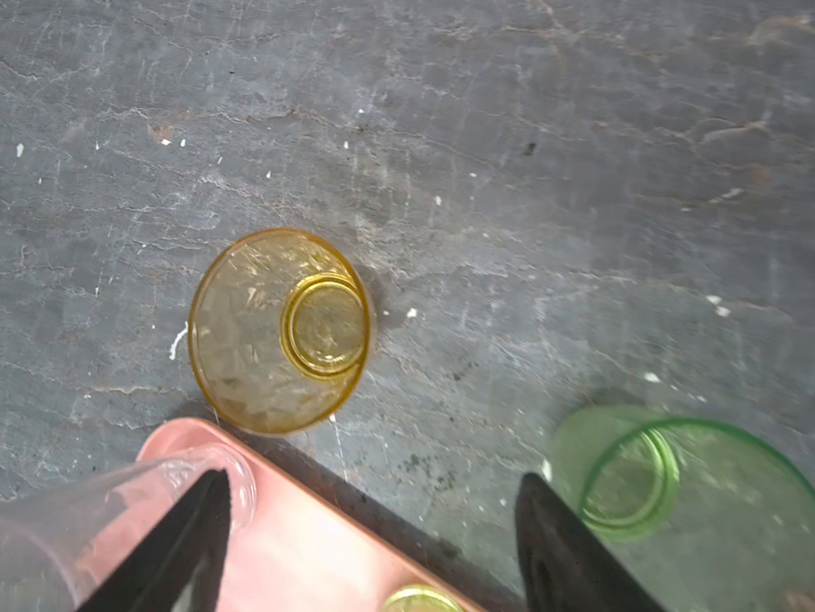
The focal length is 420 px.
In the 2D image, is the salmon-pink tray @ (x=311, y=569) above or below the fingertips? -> below
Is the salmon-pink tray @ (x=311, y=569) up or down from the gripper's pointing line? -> down
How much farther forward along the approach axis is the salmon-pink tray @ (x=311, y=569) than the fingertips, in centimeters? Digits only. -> 8.2
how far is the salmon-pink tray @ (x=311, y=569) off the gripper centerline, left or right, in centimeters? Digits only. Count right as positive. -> -3.3
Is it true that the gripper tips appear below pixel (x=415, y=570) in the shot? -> no
